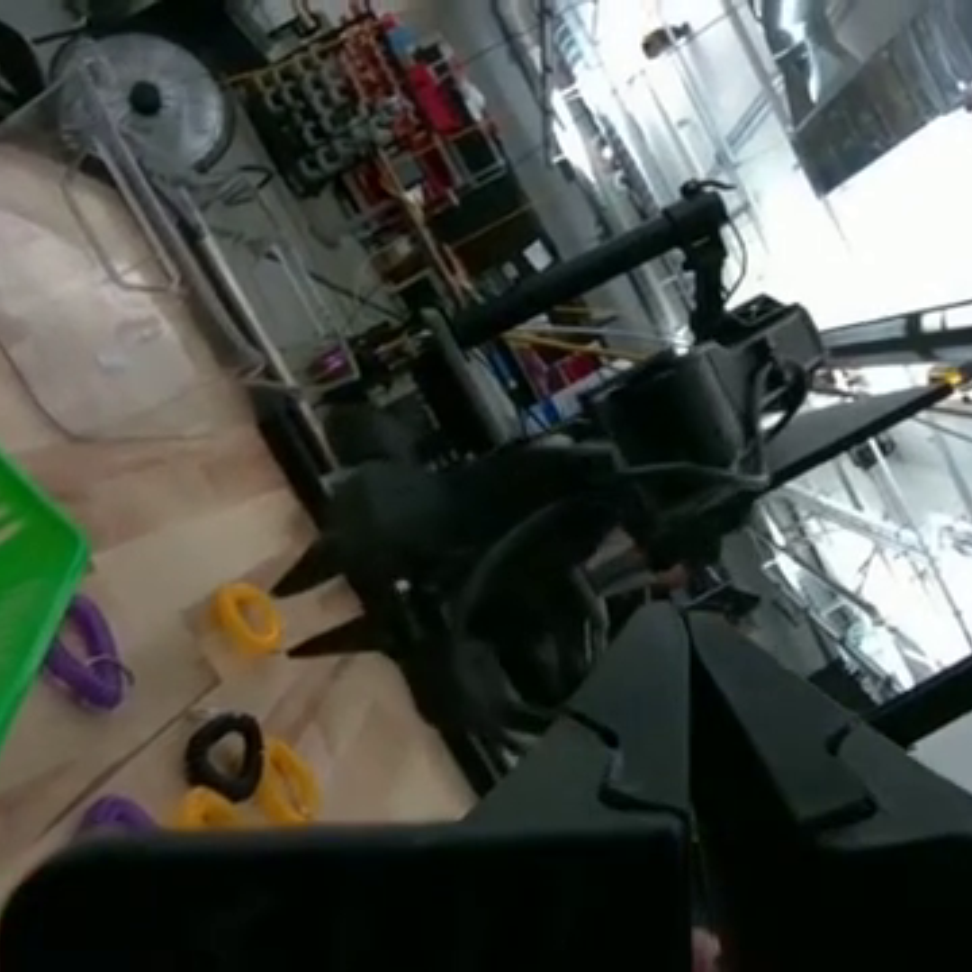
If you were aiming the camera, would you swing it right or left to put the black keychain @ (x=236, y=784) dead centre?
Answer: Left.
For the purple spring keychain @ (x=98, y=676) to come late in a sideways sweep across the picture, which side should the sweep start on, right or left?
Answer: Right.
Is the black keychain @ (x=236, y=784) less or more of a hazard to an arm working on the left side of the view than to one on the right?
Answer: More.
